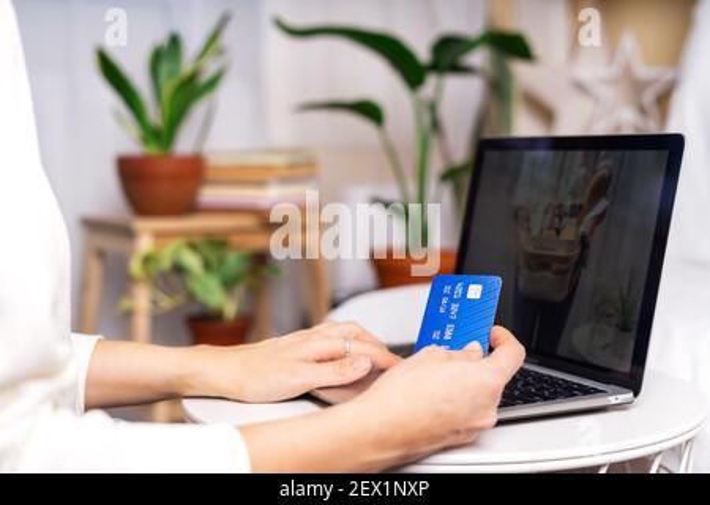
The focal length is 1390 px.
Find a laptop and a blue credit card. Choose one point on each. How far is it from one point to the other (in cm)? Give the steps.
Laptop: at (568, 261), depth ≈ 120.7 cm
Blue credit card: at (459, 311), depth ≈ 108.5 cm
Offset across the image ≈ 11.1 cm
Depth offset = 120.7 - 108.5 = 12.2 cm
Straight-line distance = sqrt(offset across the image^2 + depth offset^2) = sqrt(11.1^2 + 12.2^2) = 16.5 cm
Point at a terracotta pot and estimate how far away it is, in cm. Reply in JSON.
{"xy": [161, 182], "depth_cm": 238.4}
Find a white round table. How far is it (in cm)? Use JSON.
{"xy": [538, 439], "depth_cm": 103.6}
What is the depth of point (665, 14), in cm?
244.3
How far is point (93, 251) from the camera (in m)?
2.539
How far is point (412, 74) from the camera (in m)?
2.474
